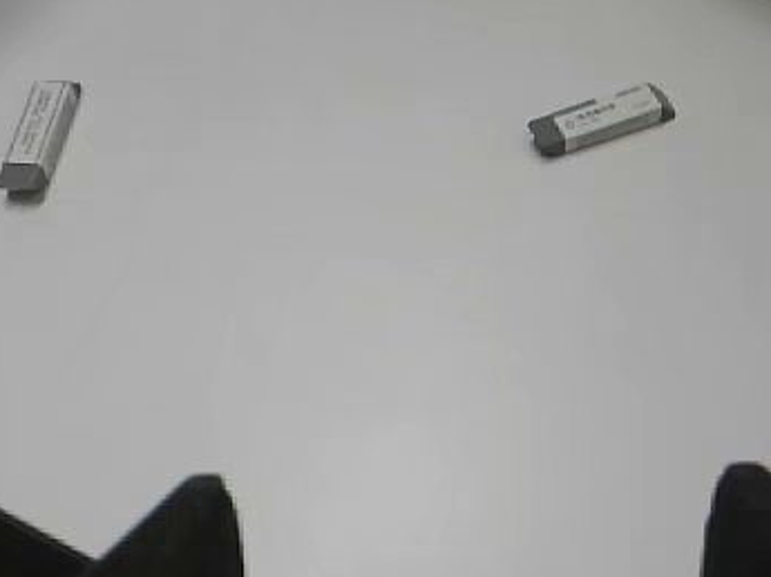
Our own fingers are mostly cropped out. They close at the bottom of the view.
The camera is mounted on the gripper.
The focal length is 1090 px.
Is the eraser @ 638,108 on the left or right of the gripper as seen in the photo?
right
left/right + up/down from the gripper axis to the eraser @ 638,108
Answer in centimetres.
right by 7.1 centimetres, then down by 3.2 centimetres
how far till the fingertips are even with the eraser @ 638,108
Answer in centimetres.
34.8 centimetres
